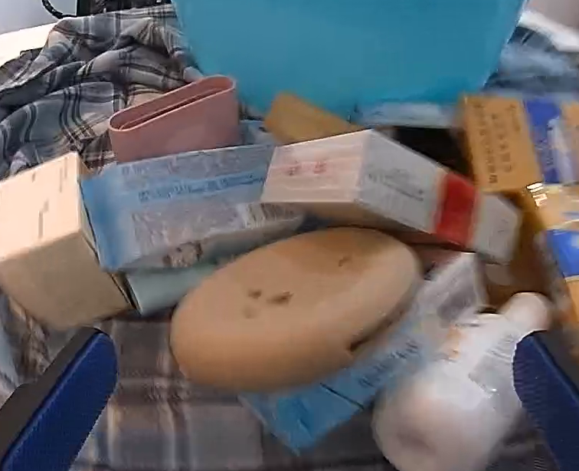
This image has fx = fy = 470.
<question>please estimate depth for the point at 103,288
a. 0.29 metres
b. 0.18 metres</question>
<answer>b</answer>
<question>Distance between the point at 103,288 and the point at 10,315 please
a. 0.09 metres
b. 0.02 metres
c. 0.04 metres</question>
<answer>c</answer>
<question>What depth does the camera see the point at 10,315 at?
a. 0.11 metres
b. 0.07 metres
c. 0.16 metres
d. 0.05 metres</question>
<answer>c</answer>
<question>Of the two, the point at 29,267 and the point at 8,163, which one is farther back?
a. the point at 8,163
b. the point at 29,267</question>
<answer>a</answer>
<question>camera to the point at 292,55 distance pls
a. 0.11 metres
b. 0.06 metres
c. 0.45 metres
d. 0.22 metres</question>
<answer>d</answer>
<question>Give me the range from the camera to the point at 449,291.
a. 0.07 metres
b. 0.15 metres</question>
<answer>b</answer>
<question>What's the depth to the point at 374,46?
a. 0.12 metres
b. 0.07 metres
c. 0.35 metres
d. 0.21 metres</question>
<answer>d</answer>
